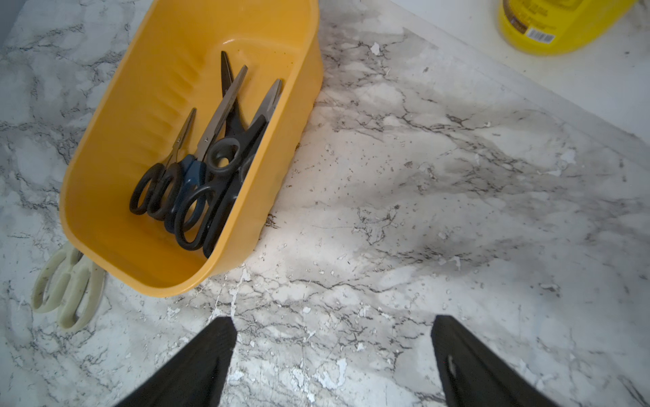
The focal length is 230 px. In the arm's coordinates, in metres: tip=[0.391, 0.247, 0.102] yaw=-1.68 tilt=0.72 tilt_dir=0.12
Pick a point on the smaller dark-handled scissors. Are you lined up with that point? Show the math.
Smaller dark-handled scissors: at (211, 168)
Going straight down, the gripper lands at: (350, 298)
Offset right in the picture ≈ -0.110 m
Offset up in the picture ≈ 0.096 m
Picture right, in the arm's axes = (cos(yaw), sin(yaw)) = (cos(-1.68), sin(-1.68)) = (-0.109, -0.994)
Picture up, in the arm's axes = (-sin(yaw), cos(yaw)) = (0.994, -0.109)
Move = offset right × picture right + offset up × picture up = -0.110 × (-0.109, -0.994) + 0.096 × (0.994, -0.109) = (0.107, 0.099) m
New position = tip + move = (0.391, 0.247) + (0.107, 0.099) = (0.498, 0.346) m
Length of the move = √(0.107² + 0.099²) = 0.146 m
Lined up (within 0.02 m)? 0.146 ≥ 0.02, so no
